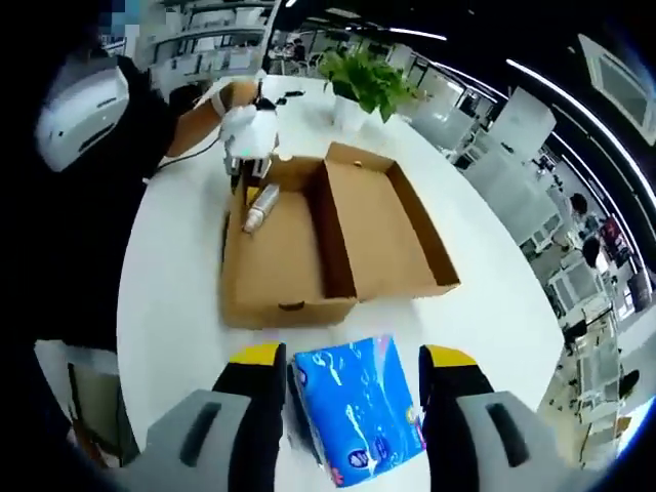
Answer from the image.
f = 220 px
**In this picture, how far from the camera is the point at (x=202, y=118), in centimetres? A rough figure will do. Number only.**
30

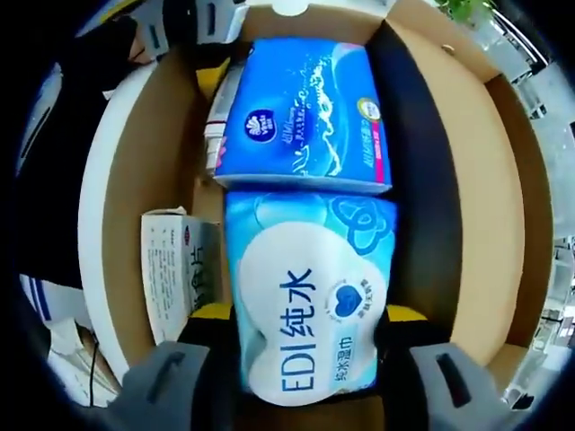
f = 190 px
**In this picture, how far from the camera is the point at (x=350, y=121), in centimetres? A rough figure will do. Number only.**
9

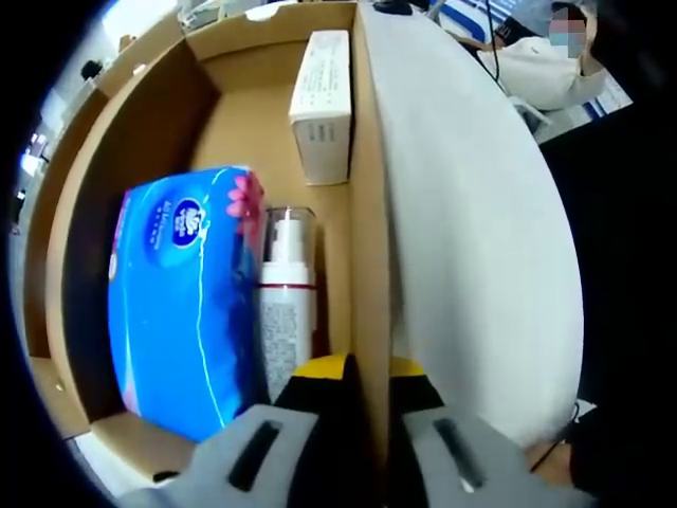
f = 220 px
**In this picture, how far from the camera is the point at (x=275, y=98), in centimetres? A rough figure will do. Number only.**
17

